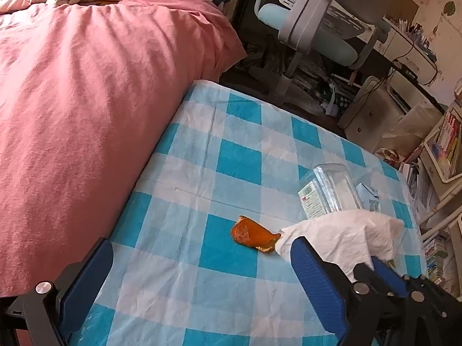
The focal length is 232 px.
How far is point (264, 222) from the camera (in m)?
0.24
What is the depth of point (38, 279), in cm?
12.1
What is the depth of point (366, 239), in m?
0.16
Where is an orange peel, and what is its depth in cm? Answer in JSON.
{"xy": [253, 234], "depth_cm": 20.9}
